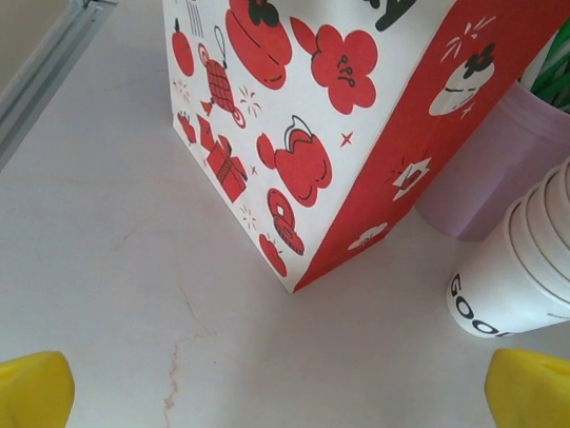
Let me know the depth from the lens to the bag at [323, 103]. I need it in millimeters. 202
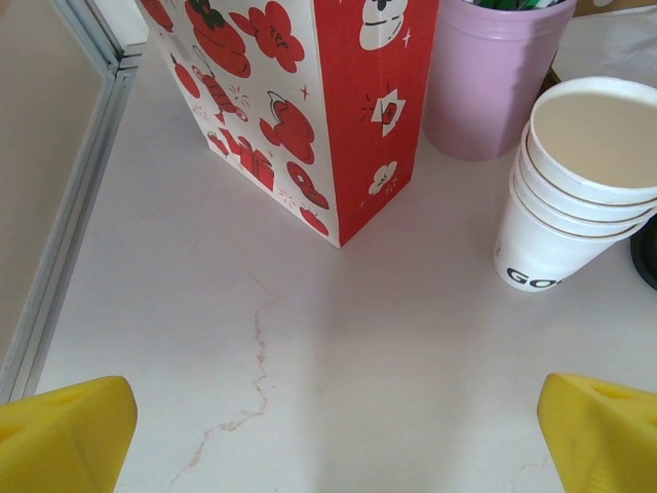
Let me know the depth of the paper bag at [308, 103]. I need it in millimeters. 246
